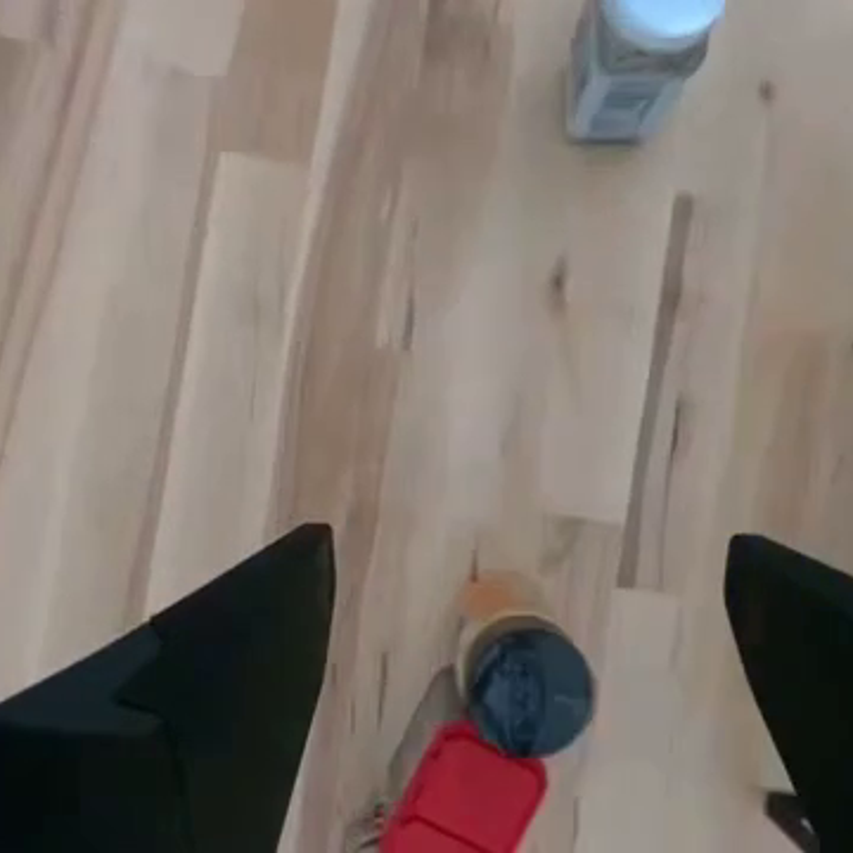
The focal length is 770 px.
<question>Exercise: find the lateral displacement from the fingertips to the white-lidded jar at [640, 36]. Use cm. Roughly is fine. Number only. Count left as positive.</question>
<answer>-5</answer>
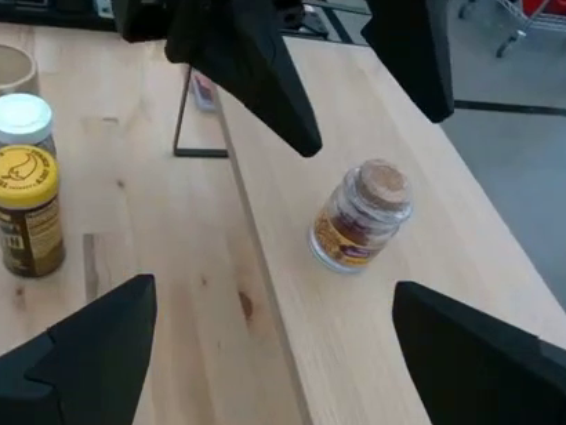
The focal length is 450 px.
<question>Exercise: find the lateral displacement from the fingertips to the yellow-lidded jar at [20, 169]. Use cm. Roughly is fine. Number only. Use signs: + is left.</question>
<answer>15</answer>
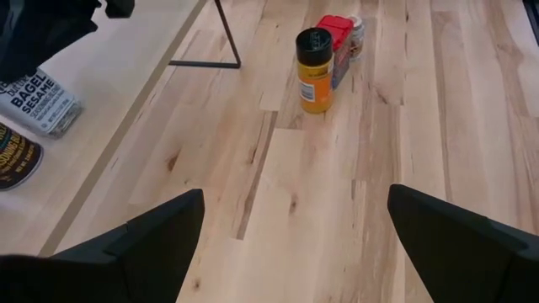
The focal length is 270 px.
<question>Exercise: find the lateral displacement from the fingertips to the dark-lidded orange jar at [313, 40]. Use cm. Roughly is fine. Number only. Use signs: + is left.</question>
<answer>-4</answer>
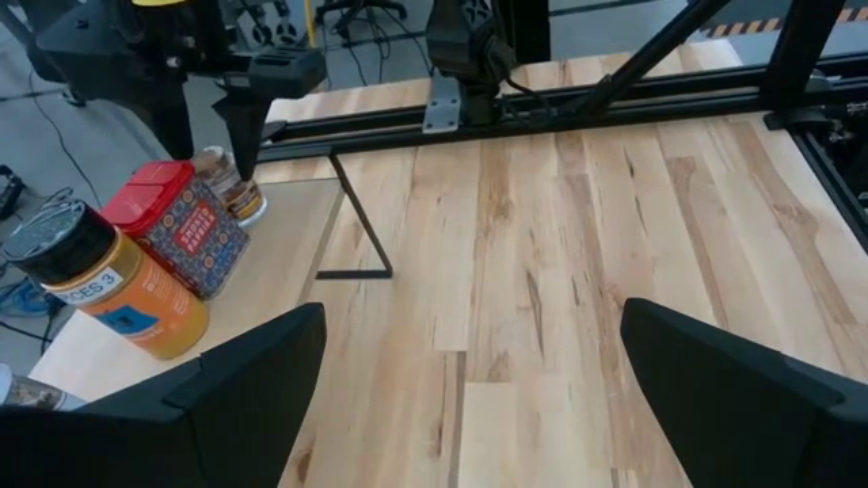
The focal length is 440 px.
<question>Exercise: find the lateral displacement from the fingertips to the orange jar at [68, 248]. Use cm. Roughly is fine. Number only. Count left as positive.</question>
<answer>20</answer>
